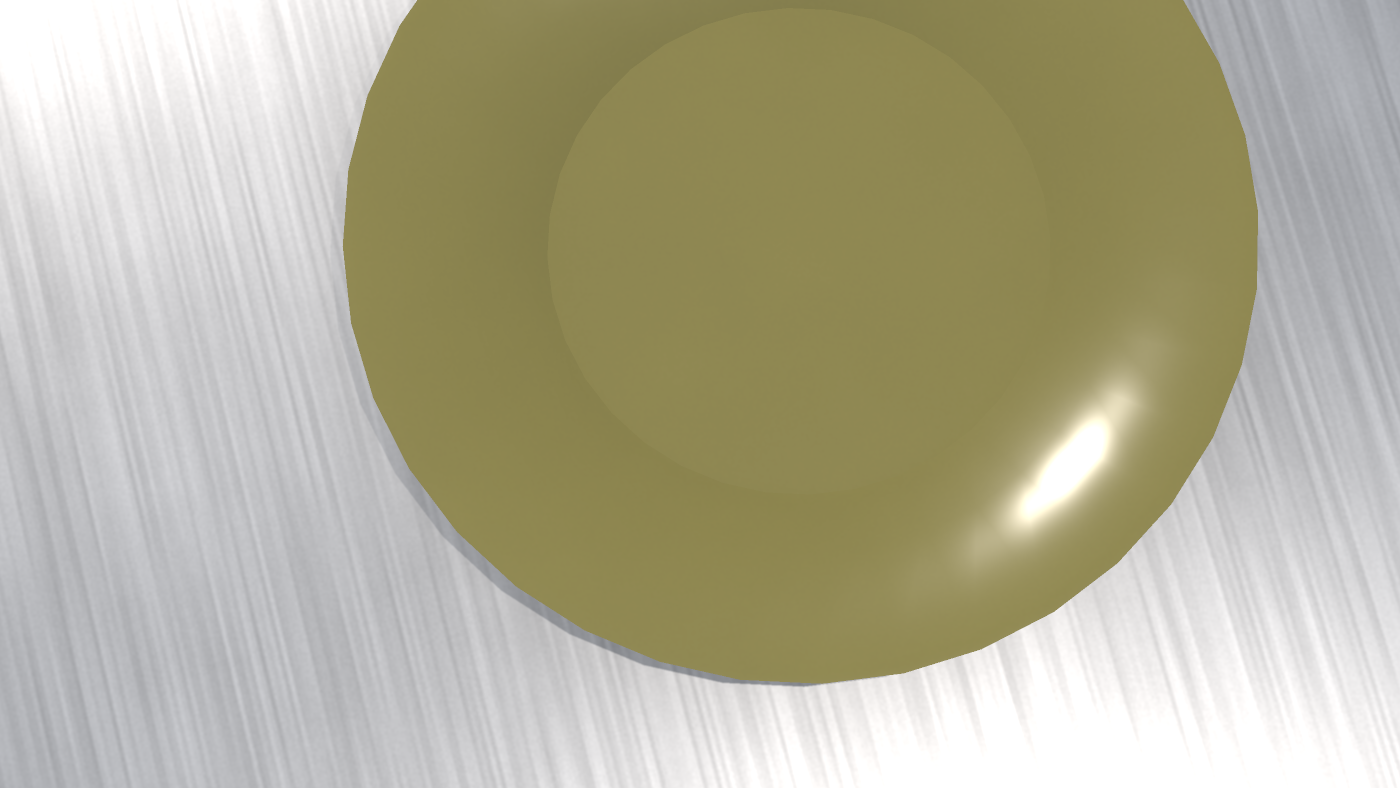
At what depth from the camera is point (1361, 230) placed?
1.963 feet

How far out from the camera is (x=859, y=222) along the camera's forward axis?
1.951ft

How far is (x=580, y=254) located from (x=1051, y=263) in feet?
0.262

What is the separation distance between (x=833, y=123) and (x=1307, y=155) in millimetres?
82

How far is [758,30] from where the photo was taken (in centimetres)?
60.2

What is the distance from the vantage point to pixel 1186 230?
0.585 meters

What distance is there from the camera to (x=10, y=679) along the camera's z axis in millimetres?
582

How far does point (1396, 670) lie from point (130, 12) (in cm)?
24.3

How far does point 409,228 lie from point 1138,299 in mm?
122

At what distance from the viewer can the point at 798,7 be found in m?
0.603

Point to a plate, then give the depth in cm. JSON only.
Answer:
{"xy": [801, 307], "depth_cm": 59.1}

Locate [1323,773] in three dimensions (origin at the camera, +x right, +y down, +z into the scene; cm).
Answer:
(10.3, 6.3, 57.8)

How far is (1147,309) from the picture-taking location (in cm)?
58.3

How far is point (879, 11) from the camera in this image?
60.2 centimetres

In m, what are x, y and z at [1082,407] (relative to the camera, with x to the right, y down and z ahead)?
(0.063, 0.002, 0.581)
